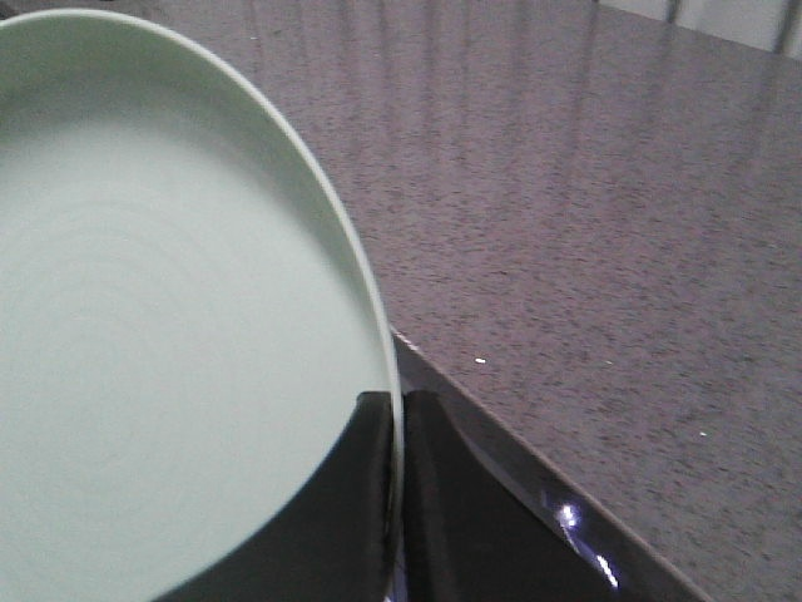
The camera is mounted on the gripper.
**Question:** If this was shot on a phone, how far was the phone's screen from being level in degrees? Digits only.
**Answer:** 45

